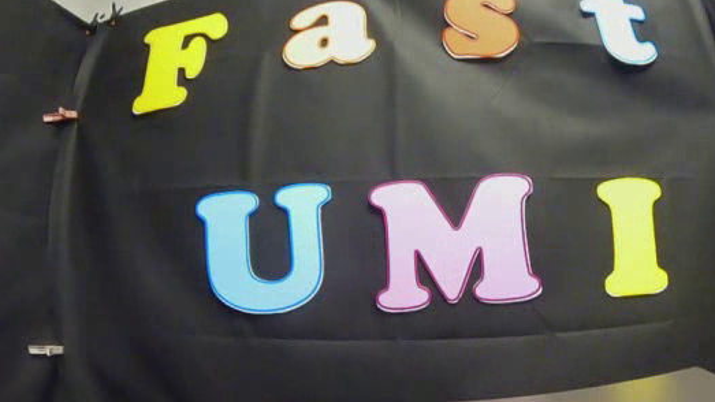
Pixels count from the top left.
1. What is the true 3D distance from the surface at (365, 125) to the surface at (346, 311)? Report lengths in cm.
~47.0 cm
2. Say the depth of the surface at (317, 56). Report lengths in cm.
~107.6 cm
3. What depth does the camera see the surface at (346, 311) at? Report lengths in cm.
~90.8 cm
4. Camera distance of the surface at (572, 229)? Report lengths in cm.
~86.8 cm
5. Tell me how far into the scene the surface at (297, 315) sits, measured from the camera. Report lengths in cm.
~92.2 cm
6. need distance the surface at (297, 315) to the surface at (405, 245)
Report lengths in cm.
~28.7 cm
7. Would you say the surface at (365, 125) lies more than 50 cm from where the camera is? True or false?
true
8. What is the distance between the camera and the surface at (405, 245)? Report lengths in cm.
~92.6 cm
